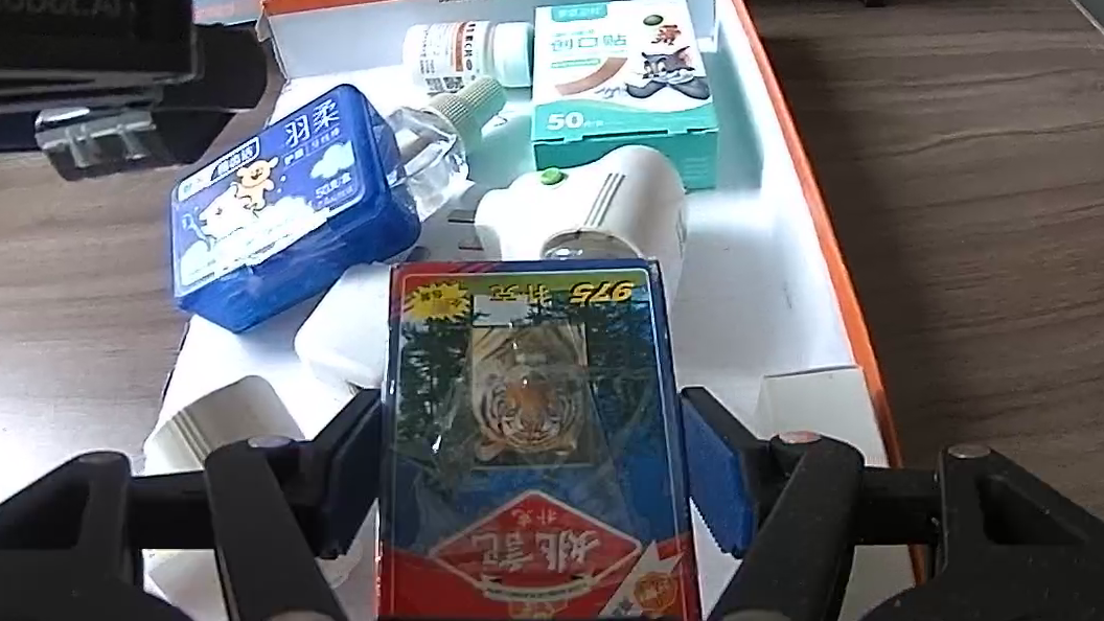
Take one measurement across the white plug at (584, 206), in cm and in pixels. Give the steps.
Real span ≈ 5.9 cm
Edges: (506, 188), (686, 231)
Span in the image = √((686 − 506)² + (231 − 188)²) = 185 px
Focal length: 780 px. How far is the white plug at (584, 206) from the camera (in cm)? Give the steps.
Distance = focal length × real span / span in the image = 780 × 5.9 / 185 = 24.9 cm
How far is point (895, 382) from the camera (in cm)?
22.9
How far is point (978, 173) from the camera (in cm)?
29.0
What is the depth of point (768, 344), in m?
0.24
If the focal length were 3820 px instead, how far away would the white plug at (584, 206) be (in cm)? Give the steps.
Distance = focal length × real span / span in the image = 3820 × 5.9 / 185 = 121.8 cm
